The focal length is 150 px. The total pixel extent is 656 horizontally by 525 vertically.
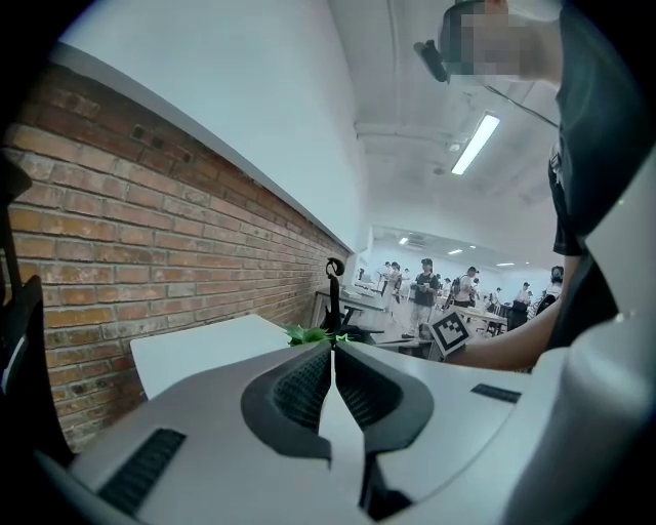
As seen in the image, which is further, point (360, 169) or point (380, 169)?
point (380, 169)

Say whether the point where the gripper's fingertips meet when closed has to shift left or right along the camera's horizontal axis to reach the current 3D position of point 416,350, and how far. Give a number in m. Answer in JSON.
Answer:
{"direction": "right", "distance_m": 0.153}

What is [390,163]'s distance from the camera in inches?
96.74

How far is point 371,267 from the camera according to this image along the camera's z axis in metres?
4.277

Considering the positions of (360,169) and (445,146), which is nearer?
(445,146)

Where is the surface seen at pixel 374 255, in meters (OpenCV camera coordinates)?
(1.260, -0.234, 4.290)

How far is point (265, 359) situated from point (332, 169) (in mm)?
1463

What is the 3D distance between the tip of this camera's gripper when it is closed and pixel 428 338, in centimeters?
23.7

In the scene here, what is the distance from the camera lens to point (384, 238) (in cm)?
425.7

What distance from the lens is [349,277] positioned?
324.7cm

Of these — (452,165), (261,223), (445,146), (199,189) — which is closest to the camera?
(199,189)

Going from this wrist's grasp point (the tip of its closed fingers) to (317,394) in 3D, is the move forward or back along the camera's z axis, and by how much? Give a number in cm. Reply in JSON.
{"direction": "back", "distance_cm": 2.7}

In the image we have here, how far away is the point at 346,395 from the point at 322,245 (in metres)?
1.696

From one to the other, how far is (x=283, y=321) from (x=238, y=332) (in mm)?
680

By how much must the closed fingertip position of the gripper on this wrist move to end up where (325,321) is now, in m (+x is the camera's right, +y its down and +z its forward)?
(-0.054, 0.505, 1.341)

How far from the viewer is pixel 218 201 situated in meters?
0.543

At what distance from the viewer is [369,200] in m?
3.146

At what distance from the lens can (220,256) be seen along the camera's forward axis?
0.611 meters

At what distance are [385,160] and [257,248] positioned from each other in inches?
109.41

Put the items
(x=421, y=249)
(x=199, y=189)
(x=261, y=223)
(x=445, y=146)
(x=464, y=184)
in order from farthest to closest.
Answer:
1. (x=421, y=249)
2. (x=464, y=184)
3. (x=445, y=146)
4. (x=261, y=223)
5. (x=199, y=189)

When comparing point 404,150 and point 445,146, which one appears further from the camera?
point 404,150

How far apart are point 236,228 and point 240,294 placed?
1.158ft

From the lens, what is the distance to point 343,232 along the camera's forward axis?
6.493ft

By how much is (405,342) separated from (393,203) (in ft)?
10.915

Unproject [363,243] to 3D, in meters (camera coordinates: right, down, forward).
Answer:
(0.697, -0.432, 3.193)

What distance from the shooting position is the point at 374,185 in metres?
3.114

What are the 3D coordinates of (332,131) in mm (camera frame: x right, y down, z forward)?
(20, -1094, 1050)
